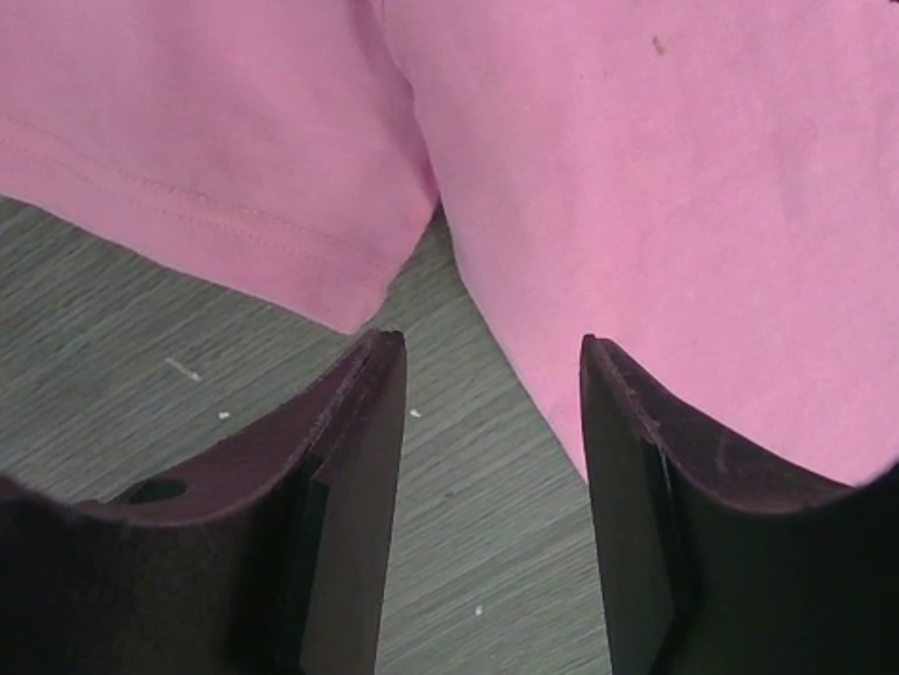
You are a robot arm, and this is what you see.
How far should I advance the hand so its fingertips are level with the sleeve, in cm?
7.9 centimeters.
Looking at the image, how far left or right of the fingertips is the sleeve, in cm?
Left 8.8 centimeters.
